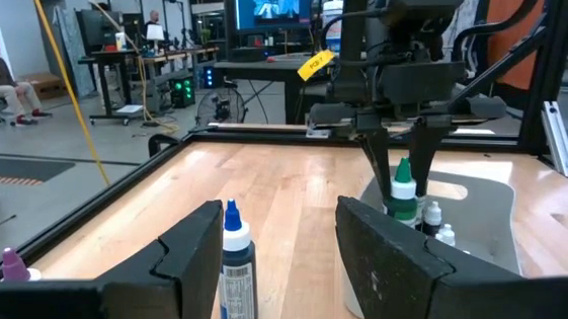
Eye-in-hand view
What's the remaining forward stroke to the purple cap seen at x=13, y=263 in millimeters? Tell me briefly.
85 mm forward.
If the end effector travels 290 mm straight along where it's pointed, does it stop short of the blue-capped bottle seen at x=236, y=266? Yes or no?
no
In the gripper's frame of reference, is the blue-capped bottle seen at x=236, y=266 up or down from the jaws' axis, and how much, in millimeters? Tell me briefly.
It's 132 mm down.
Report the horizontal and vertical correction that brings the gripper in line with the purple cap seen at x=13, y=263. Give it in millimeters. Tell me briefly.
Translate 171 mm left and 95 mm down.
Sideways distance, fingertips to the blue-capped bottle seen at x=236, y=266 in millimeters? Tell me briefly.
For the blue-capped bottle seen at x=236, y=266: 19 mm left.
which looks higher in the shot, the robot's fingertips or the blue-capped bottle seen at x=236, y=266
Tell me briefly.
In the shot, the robot's fingertips appear higher than the blue-capped bottle seen at x=236, y=266.
